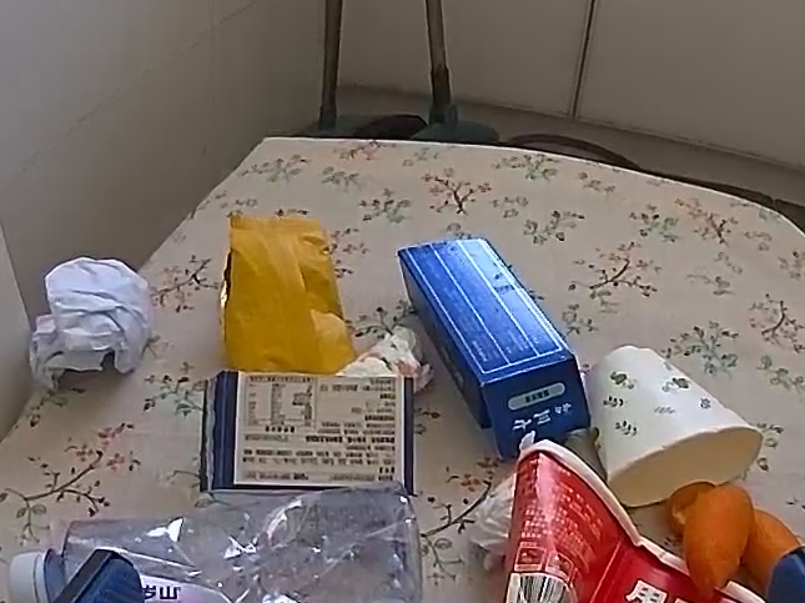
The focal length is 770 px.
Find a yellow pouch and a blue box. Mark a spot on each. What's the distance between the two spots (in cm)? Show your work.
Yellow pouch: at (282, 311), depth ≈ 41.6 cm
Blue box: at (504, 350), depth ≈ 39.9 cm
Offset across the image ≈ 12.2 cm
Depth offset = 41.6 - 39.9 = 1.7 cm
Straight-line distance = √(offset across the image² + depth offset²) = √(12.2² + 1.7²) = 12.3 cm
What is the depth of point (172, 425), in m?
0.39
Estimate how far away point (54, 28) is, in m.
0.52
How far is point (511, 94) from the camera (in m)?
1.14
